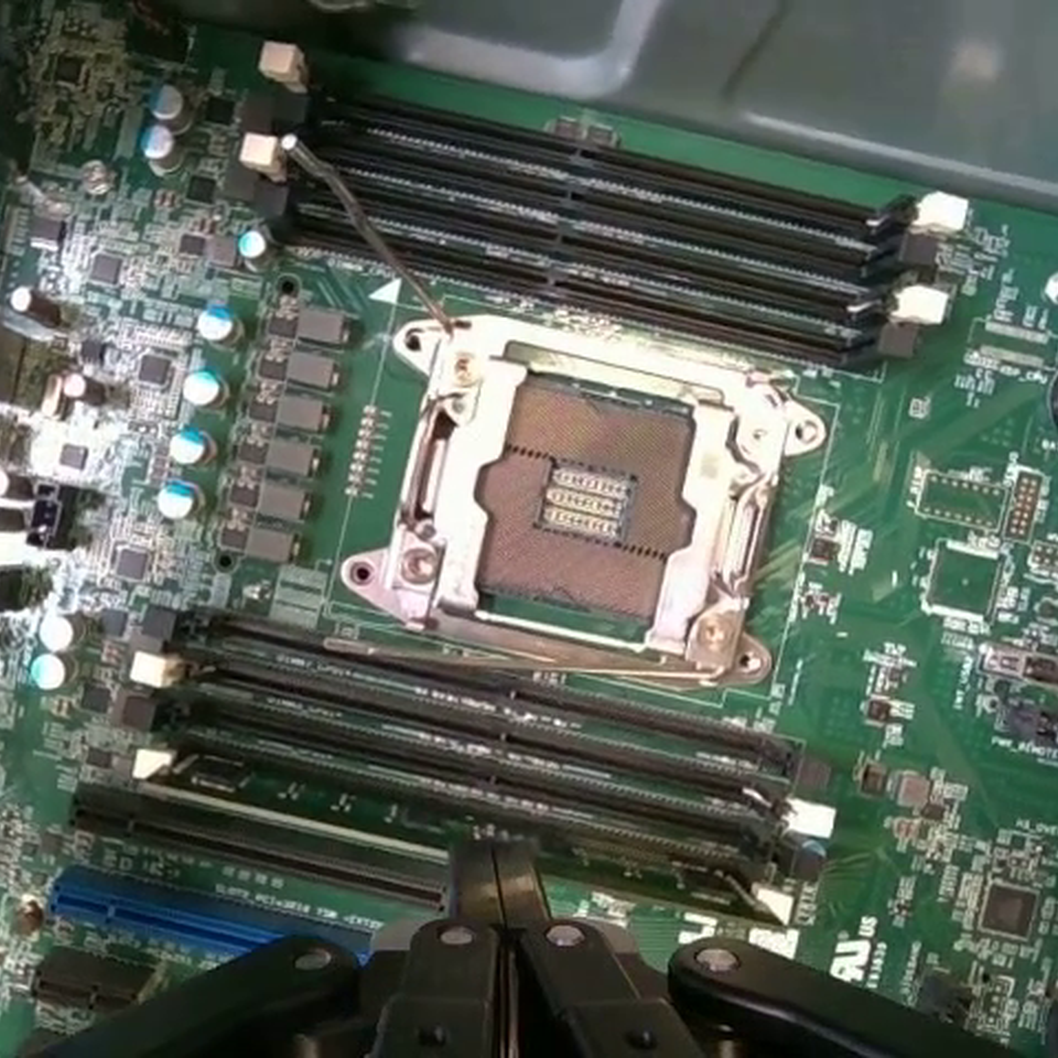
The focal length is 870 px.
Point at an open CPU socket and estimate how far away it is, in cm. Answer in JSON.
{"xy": [594, 497], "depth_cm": 20.5}
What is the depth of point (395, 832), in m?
0.18
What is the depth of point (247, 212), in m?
0.21
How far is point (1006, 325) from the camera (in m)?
0.20
